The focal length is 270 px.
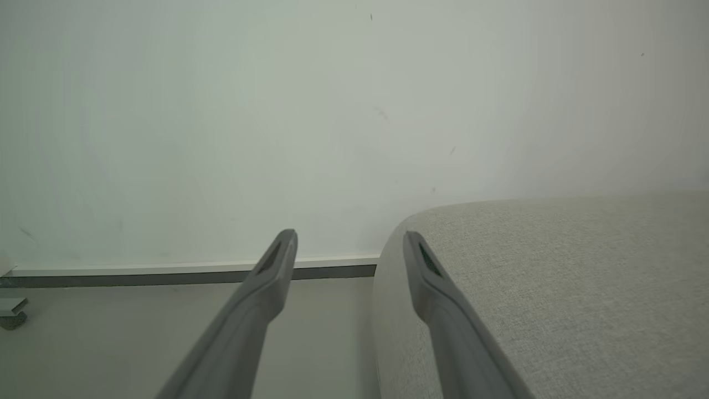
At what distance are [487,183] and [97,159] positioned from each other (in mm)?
851

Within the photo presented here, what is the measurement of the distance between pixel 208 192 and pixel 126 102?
0.723 feet

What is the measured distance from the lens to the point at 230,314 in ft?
0.237

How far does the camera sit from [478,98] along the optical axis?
0.527 meters

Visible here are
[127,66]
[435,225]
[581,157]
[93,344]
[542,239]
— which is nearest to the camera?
[542,239]

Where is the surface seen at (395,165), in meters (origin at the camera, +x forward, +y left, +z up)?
(0.593, -0.089, 0.120)

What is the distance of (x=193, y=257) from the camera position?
687 millimetres

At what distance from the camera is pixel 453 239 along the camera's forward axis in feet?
0.997

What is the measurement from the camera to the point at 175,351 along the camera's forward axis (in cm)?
53.2

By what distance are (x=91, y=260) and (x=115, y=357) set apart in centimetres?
31.1

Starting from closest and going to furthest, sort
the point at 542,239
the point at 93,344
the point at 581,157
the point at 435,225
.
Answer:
the point at 542,239
the point at 435,225
the point at 93,344
the point at 581,157

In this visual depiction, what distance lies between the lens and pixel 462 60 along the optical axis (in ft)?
1.611

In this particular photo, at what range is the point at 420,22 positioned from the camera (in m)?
0.459

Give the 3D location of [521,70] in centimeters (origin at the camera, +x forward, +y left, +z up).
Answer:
(50.3, -31.7, 28.6)

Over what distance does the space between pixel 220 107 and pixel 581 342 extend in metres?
0.608

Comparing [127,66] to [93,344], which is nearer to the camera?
[127,66]

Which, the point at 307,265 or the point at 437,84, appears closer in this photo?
the point at 437,84

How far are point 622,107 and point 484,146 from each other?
0.300m

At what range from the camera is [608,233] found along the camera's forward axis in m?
0.270

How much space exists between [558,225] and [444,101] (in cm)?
34.0

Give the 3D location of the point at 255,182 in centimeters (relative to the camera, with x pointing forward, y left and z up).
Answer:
(59.5, 21.7, 8.5)

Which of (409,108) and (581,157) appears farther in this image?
(581,157)

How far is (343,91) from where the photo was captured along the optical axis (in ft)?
1.677
